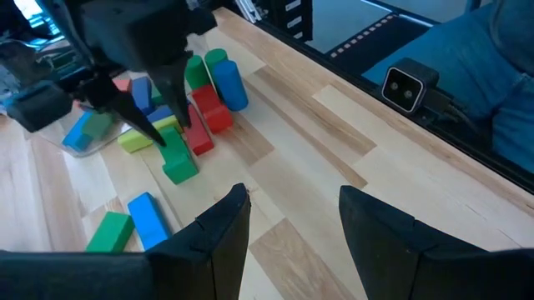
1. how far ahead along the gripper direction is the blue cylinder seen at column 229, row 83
~0.241 m.
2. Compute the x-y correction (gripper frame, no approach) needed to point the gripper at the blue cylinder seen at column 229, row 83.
Left 0.061 m / up 0.022 m.
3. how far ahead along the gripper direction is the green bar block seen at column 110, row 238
~0.121 m.
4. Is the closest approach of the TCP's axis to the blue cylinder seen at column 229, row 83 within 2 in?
No.
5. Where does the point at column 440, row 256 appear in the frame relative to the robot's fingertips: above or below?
Below.
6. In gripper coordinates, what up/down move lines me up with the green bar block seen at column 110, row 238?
Down 0.114 m.
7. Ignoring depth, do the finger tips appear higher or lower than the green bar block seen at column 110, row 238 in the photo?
Higher.
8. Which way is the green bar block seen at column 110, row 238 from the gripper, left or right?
Left.
